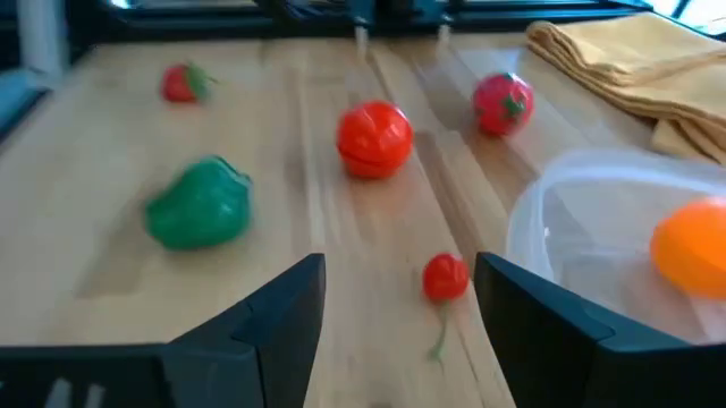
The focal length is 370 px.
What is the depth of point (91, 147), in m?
0.29
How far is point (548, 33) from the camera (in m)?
0.44
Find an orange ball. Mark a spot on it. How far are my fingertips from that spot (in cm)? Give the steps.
Where the fingertips would meet: at (405, 269), depth ≈ 10.9 cm
Orange ball: at (689, 236), depth ≈ 20.3 cm
Ahead = object depth − fingertip depth = 20.3 − 10.9 = 9.4 cm
Right of the fingertips ≈ 16.7 cm
Down from the fingertips ≈ -0.2 cm
Straight-line distance = √(ahead² + right² + down²) = √(9.4² + 16.7² + (-0.2)²) = 19.2 cm
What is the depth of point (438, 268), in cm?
19.2
